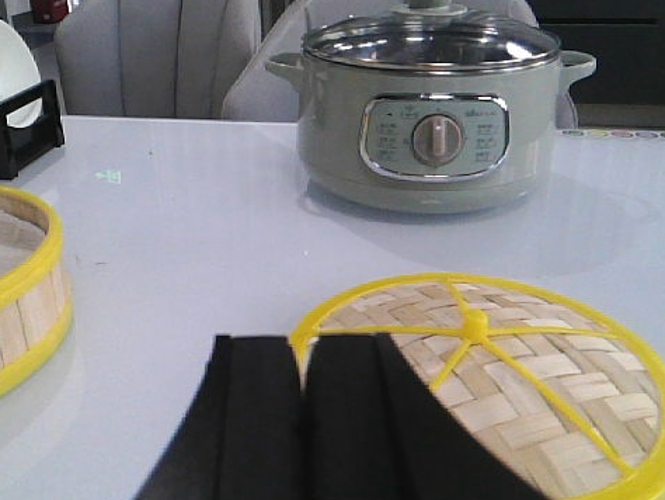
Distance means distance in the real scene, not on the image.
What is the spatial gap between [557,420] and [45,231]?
35.1 centimetres

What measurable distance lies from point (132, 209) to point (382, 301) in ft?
0.957

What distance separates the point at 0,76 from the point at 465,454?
76.3 cm

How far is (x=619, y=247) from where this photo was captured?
22.60 inches

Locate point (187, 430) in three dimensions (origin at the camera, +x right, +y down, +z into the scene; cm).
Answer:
(-1.9, 2.4, 9.4)

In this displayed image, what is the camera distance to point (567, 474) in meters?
0.326

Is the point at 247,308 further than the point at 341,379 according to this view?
Yes

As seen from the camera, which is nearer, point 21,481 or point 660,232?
point 21,481

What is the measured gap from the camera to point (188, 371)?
1.380 feet

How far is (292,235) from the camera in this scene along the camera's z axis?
0.585 m

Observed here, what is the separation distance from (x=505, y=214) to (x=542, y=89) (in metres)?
0.114

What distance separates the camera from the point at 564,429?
0.344 metres

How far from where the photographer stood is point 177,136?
819mm

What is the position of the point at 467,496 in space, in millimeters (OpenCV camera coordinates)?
(15, 27, 79)

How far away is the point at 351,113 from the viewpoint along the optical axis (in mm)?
572

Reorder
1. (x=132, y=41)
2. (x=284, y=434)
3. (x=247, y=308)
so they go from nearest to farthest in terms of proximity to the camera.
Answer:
1. (x=284, y=434)
2. (x=247, y=308)
3. (x=132, y=41)

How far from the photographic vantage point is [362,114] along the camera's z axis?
0.565m

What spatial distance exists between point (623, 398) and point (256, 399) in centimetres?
31.5

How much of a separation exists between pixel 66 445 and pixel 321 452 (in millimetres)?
314

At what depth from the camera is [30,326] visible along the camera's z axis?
40.9 cm

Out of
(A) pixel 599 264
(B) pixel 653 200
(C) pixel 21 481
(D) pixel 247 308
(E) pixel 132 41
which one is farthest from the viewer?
(E) pixel 132 41

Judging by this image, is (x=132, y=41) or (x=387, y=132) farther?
(x=132, y=41)

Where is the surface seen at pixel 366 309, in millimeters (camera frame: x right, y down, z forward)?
(21, 37, 438)
